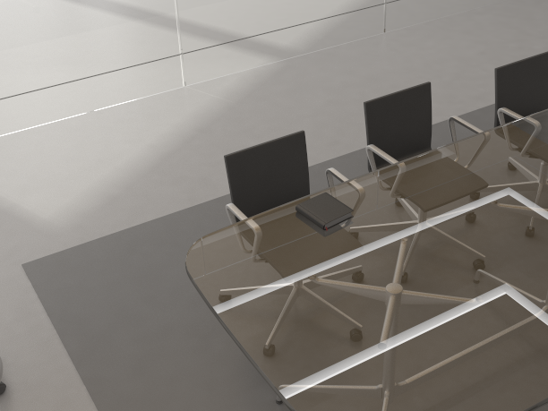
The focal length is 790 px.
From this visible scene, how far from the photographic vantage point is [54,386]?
352 centimetres

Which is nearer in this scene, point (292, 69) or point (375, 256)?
point (375, 256)

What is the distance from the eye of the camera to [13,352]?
3.71m

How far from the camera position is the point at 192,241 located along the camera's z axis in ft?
14.3

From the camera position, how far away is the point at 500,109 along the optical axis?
4164 mm

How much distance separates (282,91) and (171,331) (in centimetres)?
262

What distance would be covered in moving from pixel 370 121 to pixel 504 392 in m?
1.84

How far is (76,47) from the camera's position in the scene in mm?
5431

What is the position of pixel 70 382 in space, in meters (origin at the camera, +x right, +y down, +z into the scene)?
(-0.90, 0.78, 3.53)

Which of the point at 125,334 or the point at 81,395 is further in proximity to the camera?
the point at 125,334

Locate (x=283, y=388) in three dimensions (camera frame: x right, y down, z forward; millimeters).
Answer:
(30, 571, 2492)

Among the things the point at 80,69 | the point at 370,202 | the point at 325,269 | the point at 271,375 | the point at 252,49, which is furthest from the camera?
the point at 252,49

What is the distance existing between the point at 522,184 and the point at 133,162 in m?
2.61

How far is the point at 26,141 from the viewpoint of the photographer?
538 cm

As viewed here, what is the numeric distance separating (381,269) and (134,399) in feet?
4.11

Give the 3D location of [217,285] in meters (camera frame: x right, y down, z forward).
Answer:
(-0.21, 0.29, 2.92)

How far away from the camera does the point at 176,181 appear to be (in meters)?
4.90

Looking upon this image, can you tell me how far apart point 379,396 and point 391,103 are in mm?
1934

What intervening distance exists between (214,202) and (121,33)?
5.37 ft

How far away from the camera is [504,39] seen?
6.56m

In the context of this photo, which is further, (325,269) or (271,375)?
(325,269)

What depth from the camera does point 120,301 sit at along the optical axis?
13.0 feet

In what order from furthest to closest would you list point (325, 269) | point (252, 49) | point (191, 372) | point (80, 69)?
point (252, 49) > point (80, 69) > point (191, 372) > point (325, 269)
